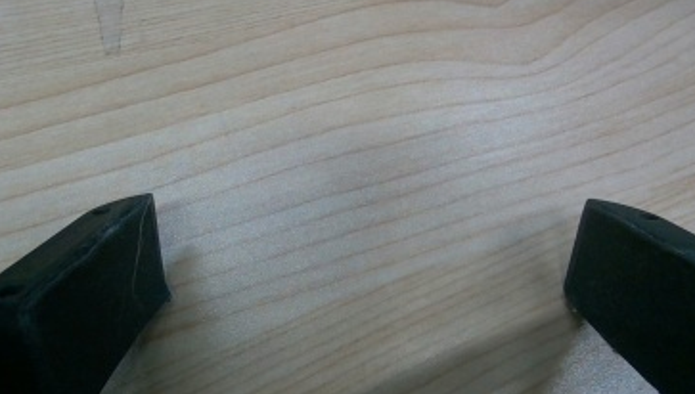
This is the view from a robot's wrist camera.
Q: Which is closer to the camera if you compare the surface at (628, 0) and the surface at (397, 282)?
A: surface at (397, 282)
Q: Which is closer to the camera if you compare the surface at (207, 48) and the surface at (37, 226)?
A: surface at (37, 226)
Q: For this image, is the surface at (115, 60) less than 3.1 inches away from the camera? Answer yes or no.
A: No.
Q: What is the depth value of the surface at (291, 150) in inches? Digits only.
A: 4.4
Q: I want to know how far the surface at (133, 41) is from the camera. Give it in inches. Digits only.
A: 4.9
